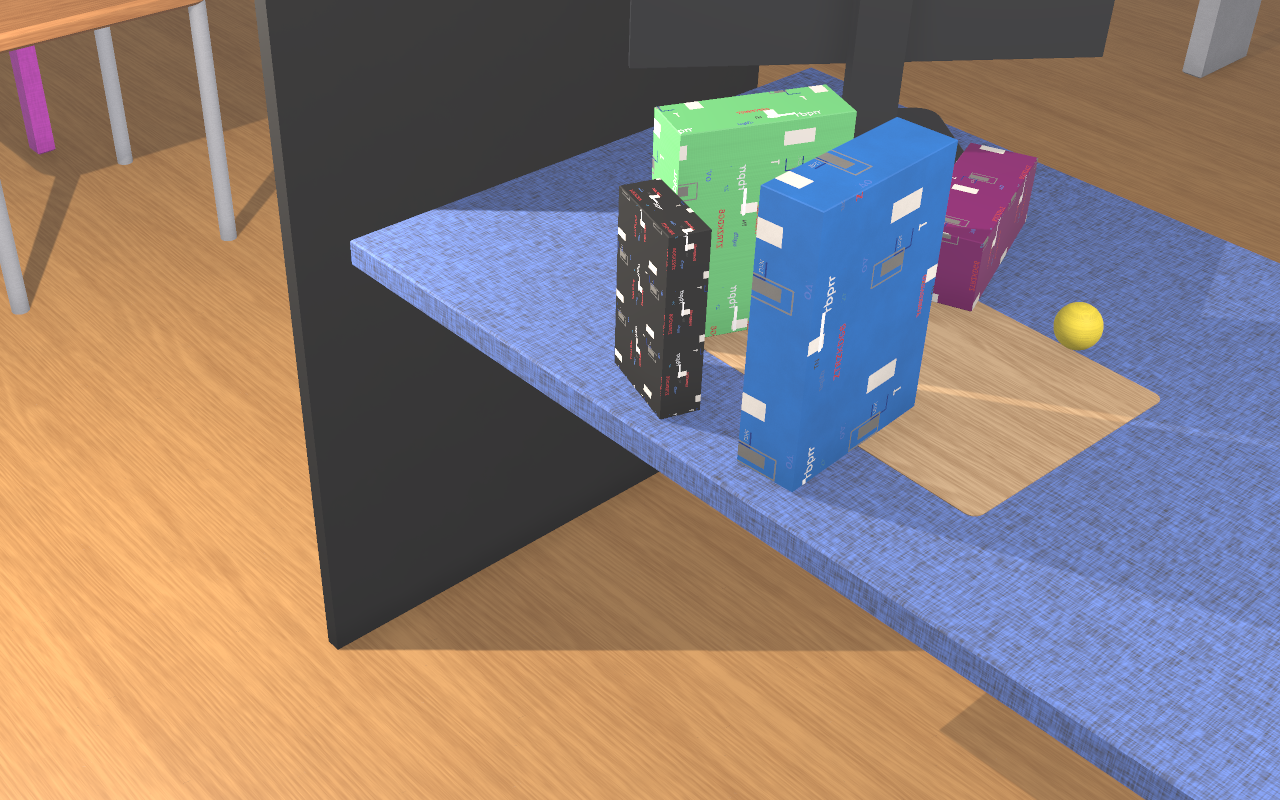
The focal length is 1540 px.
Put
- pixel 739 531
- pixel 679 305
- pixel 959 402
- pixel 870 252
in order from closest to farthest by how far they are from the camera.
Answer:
pixel 870 252 < pixel 679 305 < pixel 959 402 < pixel 739 531

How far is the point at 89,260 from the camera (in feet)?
8.632

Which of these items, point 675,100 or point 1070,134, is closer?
point 675,100

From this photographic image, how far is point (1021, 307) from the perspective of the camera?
1426 millimetres

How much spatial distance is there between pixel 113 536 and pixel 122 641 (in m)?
0.207

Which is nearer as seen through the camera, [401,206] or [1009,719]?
[401,206]

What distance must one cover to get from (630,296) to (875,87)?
49.7 cm

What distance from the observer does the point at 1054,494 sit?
1199mm

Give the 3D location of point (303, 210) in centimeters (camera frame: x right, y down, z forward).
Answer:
(-33.9, -19.1, 155.2)

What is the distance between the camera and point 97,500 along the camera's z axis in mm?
2108

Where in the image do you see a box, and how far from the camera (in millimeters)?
[841, 297], 1116 millimeters

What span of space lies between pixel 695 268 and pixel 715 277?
0.142 metres

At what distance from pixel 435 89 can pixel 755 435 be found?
0.619m

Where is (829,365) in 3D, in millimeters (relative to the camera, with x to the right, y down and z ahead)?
(141, -26, 1146)

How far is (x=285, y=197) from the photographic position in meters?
1.534

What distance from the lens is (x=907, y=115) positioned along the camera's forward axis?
174.1 centimetres

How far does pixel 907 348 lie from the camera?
1232 millimetres

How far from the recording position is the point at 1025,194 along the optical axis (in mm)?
1511
